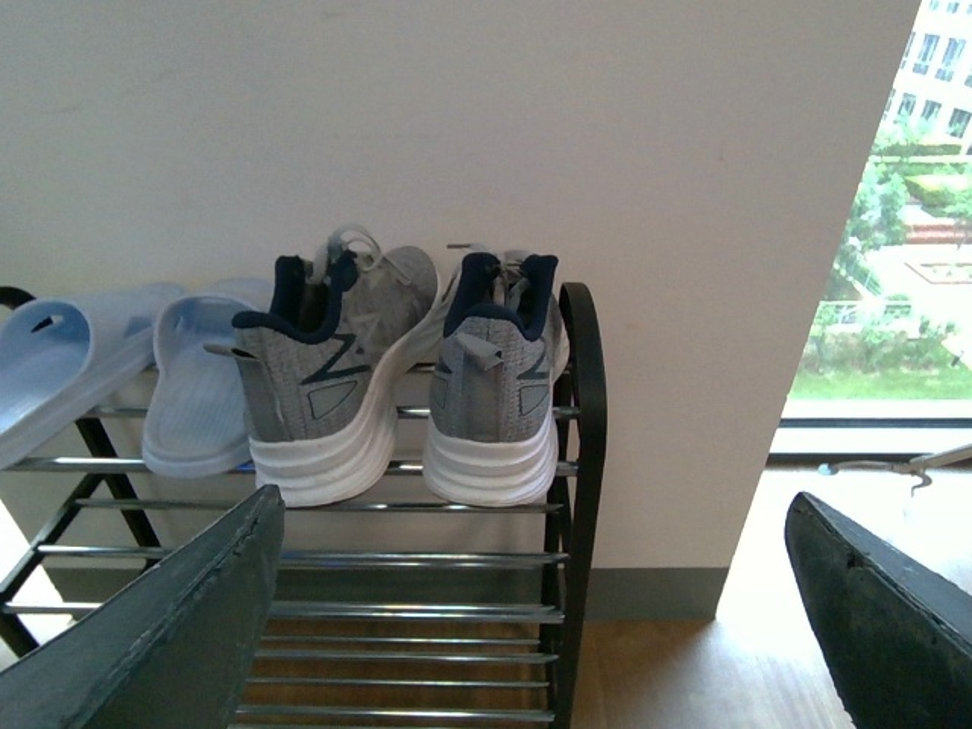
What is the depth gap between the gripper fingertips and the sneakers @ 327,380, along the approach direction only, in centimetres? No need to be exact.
21 cm
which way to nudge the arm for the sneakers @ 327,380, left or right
left
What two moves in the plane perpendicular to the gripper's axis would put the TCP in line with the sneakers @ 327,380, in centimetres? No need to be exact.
left 10 cm; down 10 cm
